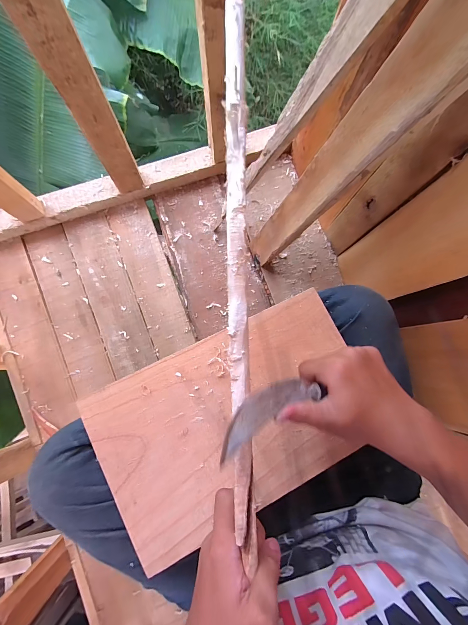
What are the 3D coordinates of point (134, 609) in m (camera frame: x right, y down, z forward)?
(-0.197, 0.588, 0.529)

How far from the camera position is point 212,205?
62.7cm

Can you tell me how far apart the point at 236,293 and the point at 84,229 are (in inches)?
20.63

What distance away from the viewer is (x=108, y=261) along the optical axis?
0.595 meters

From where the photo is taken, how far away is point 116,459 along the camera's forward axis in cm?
31.0

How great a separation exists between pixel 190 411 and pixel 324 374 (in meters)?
0.168

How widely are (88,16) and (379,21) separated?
1164 millimetres

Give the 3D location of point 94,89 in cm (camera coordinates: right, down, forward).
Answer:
(-18.4, -29.1, 38.1)

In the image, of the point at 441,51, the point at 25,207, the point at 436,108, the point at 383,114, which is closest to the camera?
the point at 441,51

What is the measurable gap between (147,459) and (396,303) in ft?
1.430

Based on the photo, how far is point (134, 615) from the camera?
525 mm

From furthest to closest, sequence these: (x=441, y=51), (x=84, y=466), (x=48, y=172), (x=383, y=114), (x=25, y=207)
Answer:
(x=48, y=172)
(x=25, y=207)
(x=84, y=466)
(x=383, y=114)
(x=441, y=51)

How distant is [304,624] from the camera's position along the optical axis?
248 mm

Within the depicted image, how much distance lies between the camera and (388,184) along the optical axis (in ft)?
1.314

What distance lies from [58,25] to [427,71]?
14.45 inches

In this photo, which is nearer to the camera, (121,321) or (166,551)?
(166,551)

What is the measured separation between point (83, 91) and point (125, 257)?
28.4 centimetres

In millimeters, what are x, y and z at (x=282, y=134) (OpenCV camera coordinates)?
(67, -243, 398)

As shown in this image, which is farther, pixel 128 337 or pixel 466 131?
pixel 128 337

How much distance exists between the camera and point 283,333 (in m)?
0.365

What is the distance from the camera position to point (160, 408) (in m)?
0.329

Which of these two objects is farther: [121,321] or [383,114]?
[121,321]

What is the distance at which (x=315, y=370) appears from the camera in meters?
0.261
